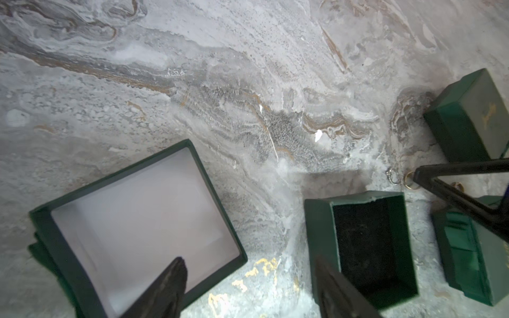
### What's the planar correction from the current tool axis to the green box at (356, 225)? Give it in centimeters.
Right by 8.9 cm, down by 2.4 cm.

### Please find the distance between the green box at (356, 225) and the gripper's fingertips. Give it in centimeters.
Approximately 10.4 cm.

